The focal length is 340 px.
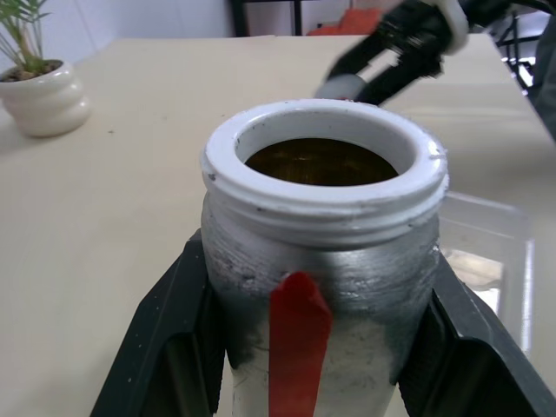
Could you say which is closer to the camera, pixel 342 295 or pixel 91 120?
pixel 342 295

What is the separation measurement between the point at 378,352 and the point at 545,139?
41.7 centimetres

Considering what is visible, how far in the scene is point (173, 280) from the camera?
66 millimetres

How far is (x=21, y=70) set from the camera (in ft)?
1.445

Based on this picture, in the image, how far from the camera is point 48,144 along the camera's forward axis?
45.1 centimetres

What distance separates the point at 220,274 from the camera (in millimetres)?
61

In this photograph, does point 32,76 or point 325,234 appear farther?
point 32,76

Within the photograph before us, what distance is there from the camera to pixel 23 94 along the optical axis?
42.0 centimetres

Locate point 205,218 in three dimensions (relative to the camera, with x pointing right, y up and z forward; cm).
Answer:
(-1.3, -0.2, 6.2)

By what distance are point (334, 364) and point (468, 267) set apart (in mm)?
219

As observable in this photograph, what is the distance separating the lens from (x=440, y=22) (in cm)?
23.2

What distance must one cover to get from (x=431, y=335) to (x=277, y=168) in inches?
1.72

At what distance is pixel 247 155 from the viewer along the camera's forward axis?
0.216 feet

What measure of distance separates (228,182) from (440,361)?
0.049m

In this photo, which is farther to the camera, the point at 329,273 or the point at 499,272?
the point at 499,272

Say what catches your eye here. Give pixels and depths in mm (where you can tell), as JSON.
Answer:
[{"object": "plain red strip", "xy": [299, 338]}, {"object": "jar", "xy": [323, 261], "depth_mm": 53}]

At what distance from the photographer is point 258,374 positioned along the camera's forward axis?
0.068 metres

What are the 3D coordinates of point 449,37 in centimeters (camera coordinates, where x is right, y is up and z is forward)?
(11.9, 11.9, 23.4)
